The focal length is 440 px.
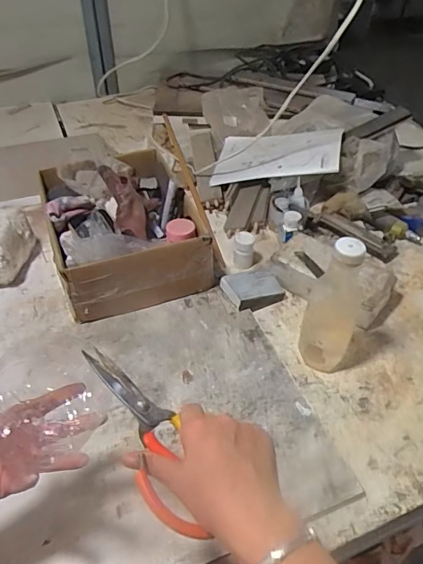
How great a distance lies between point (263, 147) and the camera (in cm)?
113.1

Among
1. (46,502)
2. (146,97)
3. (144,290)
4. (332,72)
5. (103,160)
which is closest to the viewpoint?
(46,502)

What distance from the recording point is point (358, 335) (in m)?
0.766

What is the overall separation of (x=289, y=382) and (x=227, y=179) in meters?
0.547

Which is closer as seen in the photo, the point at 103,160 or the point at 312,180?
the point at 103,160

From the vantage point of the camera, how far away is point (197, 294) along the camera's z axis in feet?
2.684

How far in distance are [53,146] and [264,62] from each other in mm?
791

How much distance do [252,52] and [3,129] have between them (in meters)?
0.932

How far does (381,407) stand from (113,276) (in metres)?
0.456

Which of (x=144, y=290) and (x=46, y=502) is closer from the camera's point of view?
(x=46, y=502)

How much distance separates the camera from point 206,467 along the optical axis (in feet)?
1.126

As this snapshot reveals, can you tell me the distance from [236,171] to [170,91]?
59.1 centimetres

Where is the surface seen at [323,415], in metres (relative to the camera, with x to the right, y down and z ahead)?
(0.165, 0.195, 0.652)

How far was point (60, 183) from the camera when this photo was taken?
90.6cm

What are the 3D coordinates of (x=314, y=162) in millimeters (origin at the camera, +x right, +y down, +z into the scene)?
(226, -262, 974)

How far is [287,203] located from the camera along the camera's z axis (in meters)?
0.984

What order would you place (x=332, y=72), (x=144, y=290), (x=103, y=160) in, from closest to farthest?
(x=144, y=290) < (x=103, y=160) < (x=332, y=72)

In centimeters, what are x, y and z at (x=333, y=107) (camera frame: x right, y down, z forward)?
(32.2, -46.2, 117.8)

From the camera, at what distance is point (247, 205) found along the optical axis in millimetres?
1008

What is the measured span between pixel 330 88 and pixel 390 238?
2.284 feet

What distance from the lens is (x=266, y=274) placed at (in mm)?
838

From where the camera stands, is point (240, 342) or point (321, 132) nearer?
point (240, 342)

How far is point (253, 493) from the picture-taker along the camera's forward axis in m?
0.332
